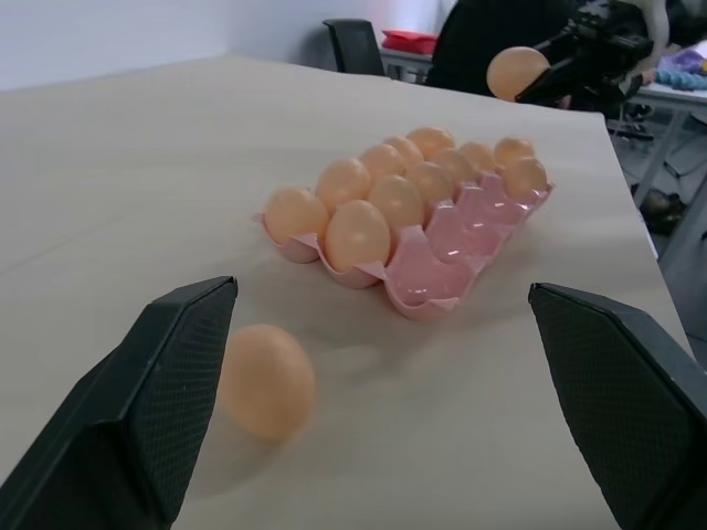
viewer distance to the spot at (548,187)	31.4 cm
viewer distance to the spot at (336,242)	25.2 cm
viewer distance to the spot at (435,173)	29.1 cm
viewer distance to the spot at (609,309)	7.6 cm
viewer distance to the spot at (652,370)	6.3 cm
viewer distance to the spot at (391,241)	26.0 cm
